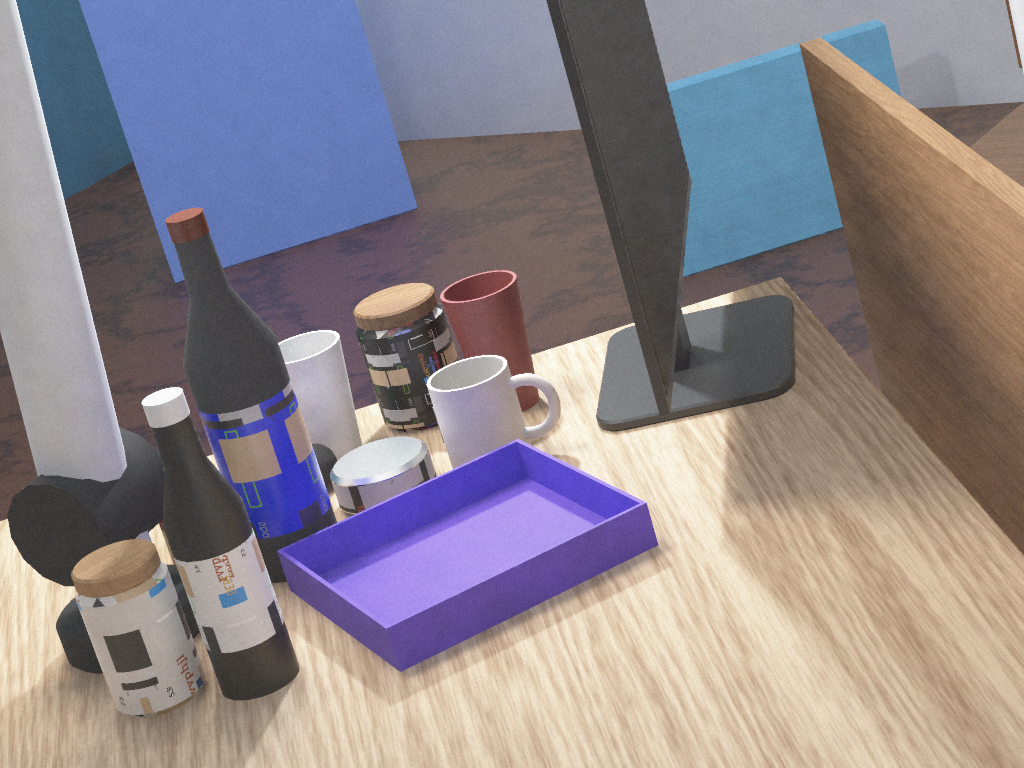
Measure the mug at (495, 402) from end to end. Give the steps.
Real span ≈ 9.7 cm
Edge pixels: (438, 420), (551, 385)
Apparent span = √((551 - 438)² + (420 - 385)²) = 118 px
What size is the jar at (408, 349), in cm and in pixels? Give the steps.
Real span ≈ 12.8 cm
Edge pixels: (389, 288), (433, 426)
Apparent span = √((433 - 389)² + (426 - 288)²) = 145 px
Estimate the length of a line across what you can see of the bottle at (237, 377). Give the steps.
Real span ≈ 27.6 cm
Edge pixels: (181, 211), (294, 542)
Apparent span = √((294 - 181)² + (542 - 211)²) = 350 px
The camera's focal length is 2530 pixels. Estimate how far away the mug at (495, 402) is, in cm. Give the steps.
Depth = focal length · real span / apparent span = 2530 · 9.7 / 118 = 208.0 cm
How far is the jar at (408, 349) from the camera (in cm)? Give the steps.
Depth = focal length · real span / apparent span = 2530 · 12.8 / 145 = 223.3 cm
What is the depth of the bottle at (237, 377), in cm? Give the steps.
Depth = focal length · real span / apparent span = 2530 · 27.6 / 350 = 199.5 cm
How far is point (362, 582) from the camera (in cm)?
195.8
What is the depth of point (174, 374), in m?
4.791
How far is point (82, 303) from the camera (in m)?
1.864
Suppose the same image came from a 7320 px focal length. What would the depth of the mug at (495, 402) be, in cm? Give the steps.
Depth = focal length · real span / apparent span = 7320 · 9.7 / 118 = 601.7 cm
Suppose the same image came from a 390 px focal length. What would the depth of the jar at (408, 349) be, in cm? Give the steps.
Depth = focal length · real span / apparent span = 390 · 12.8 / 145 = 34.4 cm
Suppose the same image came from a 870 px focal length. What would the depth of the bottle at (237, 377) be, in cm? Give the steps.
Depth = focal length · real span / apparent span = 870 · 27.6 / 350 = 68.6 cm
